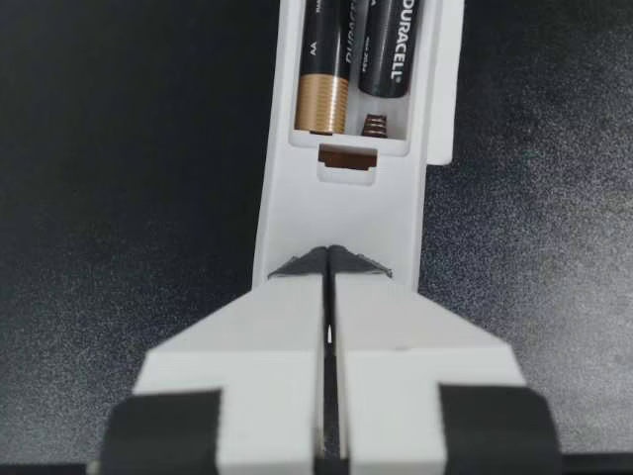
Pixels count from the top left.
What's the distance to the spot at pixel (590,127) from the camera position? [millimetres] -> roughly 190 millimetres
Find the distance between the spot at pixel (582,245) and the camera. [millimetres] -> roughly 191 millimetres
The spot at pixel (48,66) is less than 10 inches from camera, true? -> yes
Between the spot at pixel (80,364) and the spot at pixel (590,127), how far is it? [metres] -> roughly 0.169 metres
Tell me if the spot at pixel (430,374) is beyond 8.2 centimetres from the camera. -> no
